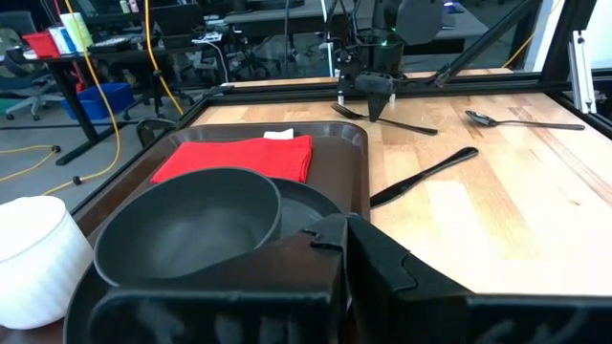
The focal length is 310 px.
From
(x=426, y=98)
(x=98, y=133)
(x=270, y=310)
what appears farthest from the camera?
(x=98, y=133)

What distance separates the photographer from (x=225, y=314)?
3.3cm

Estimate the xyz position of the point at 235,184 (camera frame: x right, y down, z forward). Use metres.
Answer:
(-0.075, 0.010, 0.316)

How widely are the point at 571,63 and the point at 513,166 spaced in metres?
0.296

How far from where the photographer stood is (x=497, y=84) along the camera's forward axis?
24.95 inches

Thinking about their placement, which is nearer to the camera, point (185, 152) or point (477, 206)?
point (477, 206)

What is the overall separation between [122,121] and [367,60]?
3.076 metres

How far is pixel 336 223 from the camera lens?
94 millimetres

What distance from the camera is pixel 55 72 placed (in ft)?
7.477

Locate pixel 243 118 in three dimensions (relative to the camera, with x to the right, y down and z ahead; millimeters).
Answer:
(-137, -120, 649)

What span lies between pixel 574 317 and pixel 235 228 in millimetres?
296

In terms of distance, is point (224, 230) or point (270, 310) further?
point (224, 230)

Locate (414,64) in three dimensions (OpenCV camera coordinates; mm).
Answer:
(309, -325, 904)

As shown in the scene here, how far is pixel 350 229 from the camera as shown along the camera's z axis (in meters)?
0.090

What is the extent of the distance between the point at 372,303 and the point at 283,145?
0.421 meters

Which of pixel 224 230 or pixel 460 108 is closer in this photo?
pixel 224 230

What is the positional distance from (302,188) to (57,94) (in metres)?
4.210

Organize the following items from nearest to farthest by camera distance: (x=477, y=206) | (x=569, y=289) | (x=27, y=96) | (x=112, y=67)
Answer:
(x=569, y=289), (x=477, y=206), (x=112, y=67), (x=27, y=96)

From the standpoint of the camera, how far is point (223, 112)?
0.685m

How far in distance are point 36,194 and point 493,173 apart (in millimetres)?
2590

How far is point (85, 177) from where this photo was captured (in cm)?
215.5

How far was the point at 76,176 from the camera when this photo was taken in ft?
7.130

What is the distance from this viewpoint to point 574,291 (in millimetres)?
261
